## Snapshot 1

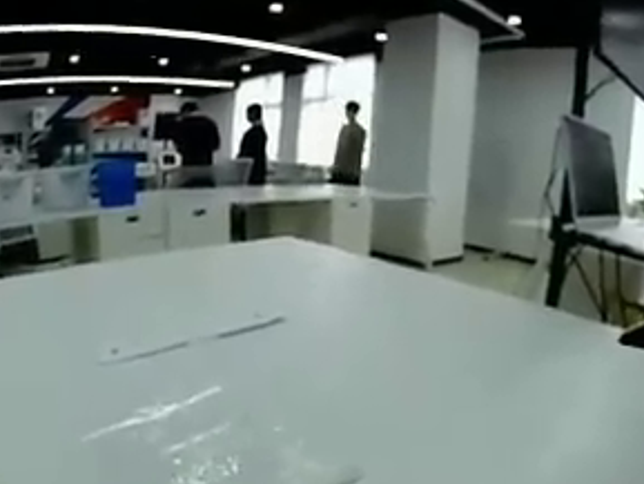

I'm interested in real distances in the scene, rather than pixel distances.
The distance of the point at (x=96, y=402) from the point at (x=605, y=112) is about 4.9 metres.
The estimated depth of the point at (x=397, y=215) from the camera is 4.7 metres.
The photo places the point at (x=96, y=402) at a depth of 0.5 metres.
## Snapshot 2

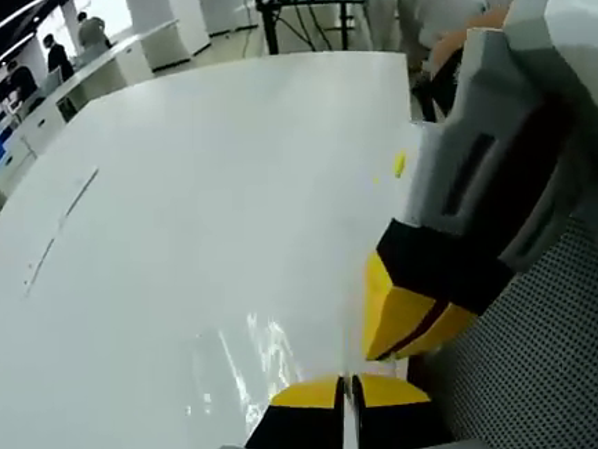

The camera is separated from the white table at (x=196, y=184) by 0.4 metres.
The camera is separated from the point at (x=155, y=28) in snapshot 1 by 4.6 metres.
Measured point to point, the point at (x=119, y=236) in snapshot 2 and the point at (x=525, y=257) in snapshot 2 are 0.4 metres apart.
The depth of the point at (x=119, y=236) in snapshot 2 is 0.4 metres.
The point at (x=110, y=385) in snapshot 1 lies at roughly 0.5 metres from the camera.
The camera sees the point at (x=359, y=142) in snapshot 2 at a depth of 0.4 metres.
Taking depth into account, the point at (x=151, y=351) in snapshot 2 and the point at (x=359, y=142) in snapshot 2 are 0.4 metres apart.
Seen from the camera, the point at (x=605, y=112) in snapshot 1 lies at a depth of 4.0 metres.
